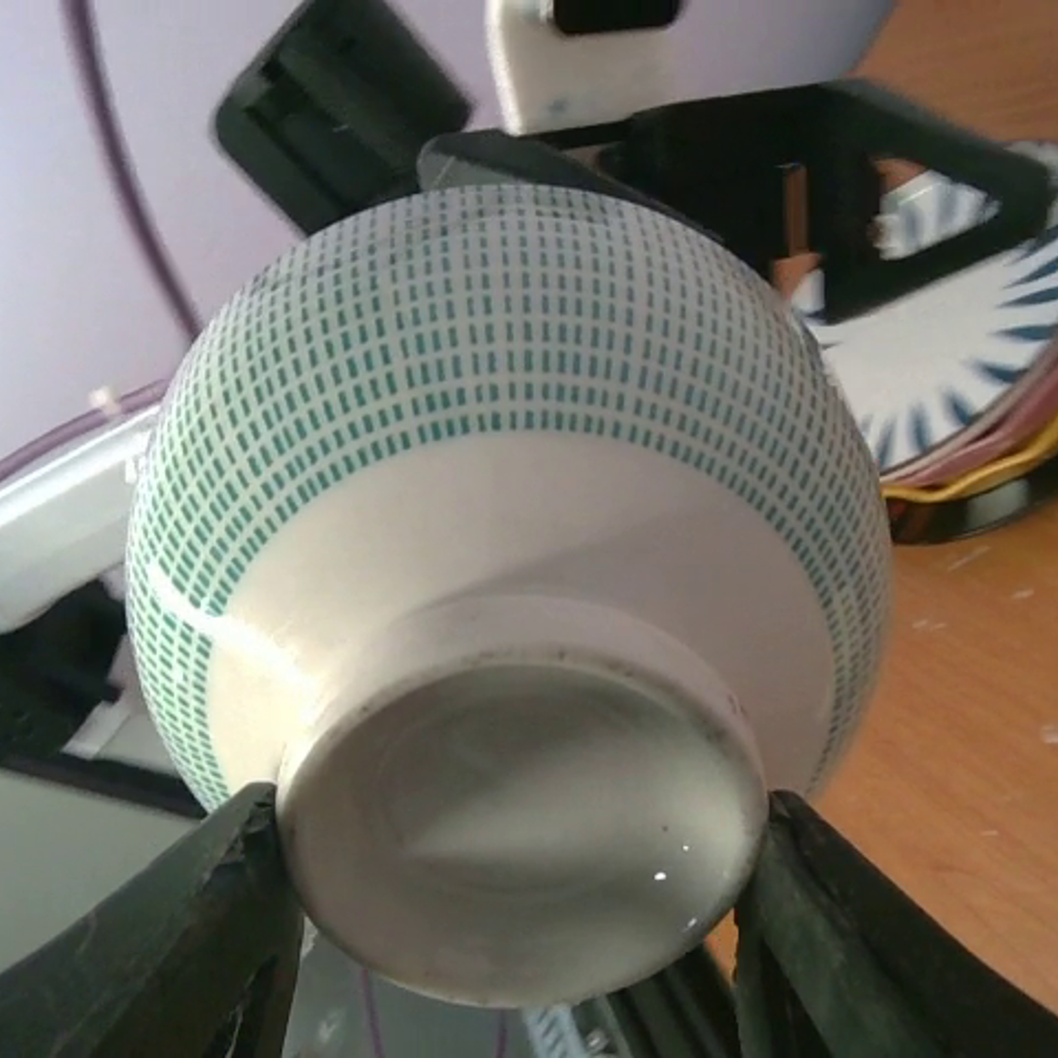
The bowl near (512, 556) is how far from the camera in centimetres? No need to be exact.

Roughly 8 cm

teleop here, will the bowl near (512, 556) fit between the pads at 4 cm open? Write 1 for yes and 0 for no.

0

